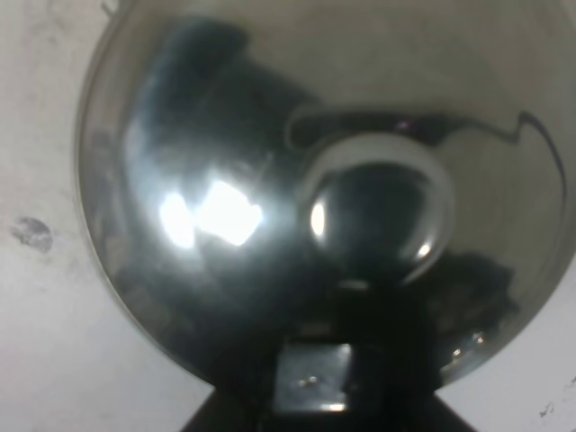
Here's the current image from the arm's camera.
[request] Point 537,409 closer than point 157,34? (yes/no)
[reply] no
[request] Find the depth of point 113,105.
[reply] about 15.9 cm
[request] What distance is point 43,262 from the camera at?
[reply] about 16.9 cm
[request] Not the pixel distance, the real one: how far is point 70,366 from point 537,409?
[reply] about 15.5 cm
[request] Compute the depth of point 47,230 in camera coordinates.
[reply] about 16.7 cm
